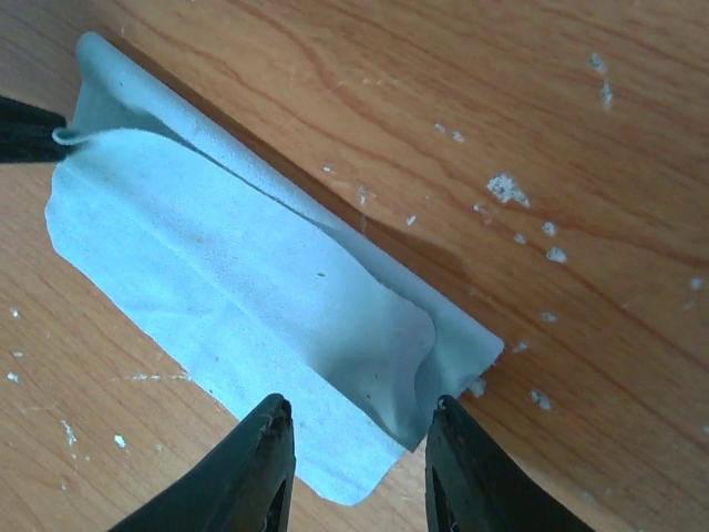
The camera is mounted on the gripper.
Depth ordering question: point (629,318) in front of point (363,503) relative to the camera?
yep
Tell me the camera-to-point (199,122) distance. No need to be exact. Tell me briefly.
It's about 11 centimeters away.
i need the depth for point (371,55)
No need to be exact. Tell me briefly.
Looks like 10 centimeters.
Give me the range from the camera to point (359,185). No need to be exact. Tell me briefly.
I'd say 10 centimeters.
